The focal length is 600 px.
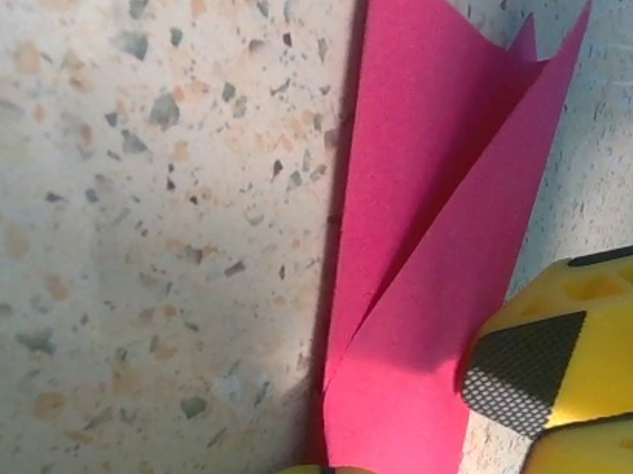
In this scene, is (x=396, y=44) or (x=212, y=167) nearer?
(x=212, y=167)

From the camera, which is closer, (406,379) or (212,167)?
(212,167)

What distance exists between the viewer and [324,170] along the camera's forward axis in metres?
0.086

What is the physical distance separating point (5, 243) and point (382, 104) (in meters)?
0.057

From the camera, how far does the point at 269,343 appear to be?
0.083m

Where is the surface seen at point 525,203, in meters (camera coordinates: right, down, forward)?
(0.046, -0.007, 0.132)

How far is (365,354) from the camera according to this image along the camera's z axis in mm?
99

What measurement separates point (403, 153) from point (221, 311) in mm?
41

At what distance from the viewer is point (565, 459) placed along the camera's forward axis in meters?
0.078

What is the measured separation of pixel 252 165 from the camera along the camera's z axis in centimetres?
7.4

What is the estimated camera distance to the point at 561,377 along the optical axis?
0.113m

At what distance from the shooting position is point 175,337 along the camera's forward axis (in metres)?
0.069

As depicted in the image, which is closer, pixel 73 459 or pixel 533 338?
pixel 73 459

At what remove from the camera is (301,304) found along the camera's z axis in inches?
3.43

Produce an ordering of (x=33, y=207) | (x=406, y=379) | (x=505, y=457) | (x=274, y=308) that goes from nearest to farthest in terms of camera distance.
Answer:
(x=33, y=207), (x=274, y=308), (x=406, y=379), (x=505, y=457)

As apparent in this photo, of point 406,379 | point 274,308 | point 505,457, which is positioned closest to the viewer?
point 274,308

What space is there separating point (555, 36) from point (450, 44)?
6.5cm

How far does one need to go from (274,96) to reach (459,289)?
60 mm

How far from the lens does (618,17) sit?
0.198m

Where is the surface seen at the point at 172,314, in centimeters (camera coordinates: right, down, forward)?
(-1.6, 0.9, 6.8)

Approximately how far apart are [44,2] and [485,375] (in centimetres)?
9.4

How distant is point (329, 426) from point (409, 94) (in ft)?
0.178

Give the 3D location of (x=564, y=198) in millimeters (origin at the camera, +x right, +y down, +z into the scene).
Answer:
(76, -12, 186)
